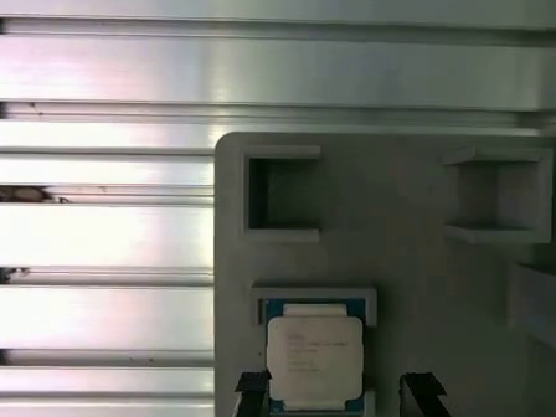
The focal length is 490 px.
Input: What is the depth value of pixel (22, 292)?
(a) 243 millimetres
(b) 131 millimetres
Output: a
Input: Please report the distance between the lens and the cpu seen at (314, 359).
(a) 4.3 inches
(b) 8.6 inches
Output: b
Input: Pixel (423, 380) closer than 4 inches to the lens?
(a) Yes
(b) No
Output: b
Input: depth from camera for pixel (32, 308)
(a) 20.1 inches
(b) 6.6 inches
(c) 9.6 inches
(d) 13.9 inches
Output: c
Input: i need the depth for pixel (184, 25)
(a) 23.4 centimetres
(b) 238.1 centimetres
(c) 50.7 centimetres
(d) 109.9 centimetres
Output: a
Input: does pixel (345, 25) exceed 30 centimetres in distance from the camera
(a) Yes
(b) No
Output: b
